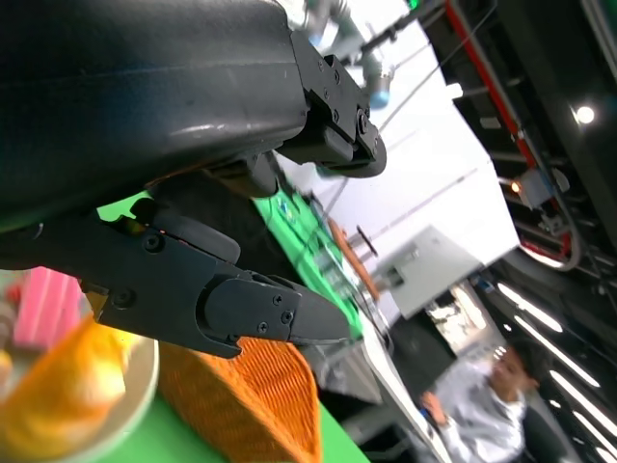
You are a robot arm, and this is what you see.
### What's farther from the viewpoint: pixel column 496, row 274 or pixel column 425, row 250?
pixel column 496, row 274

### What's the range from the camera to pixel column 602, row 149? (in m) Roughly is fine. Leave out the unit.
3.1

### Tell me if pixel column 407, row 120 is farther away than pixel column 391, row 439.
Yes.

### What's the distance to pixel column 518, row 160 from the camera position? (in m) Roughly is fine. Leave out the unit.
4.5

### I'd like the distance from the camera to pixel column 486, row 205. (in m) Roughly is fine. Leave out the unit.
2.3

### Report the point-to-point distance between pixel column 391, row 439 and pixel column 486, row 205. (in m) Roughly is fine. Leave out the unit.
1.5

